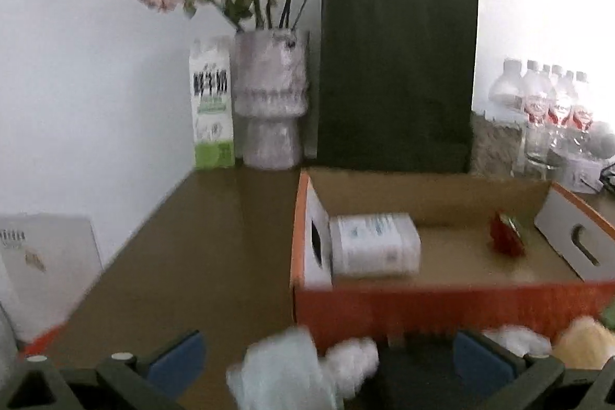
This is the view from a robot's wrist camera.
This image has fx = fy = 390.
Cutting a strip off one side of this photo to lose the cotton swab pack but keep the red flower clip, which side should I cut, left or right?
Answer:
left
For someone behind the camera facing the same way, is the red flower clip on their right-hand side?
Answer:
yes
